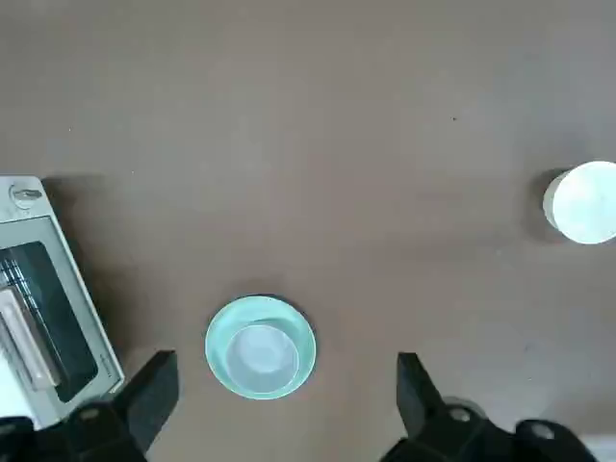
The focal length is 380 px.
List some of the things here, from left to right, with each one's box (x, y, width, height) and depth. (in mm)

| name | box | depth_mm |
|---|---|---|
| white toaster oven | [0, 176, 124, 252] | 514 |
| turquoise bowl | [205, 295, 112, 104] | 623 |
| white cup | [543, 161, 73, 83] | 548 |

